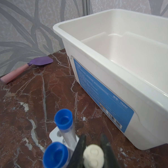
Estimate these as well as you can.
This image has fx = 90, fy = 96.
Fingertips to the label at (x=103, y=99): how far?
0.116 meters.
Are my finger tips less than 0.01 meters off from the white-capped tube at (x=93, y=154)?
no
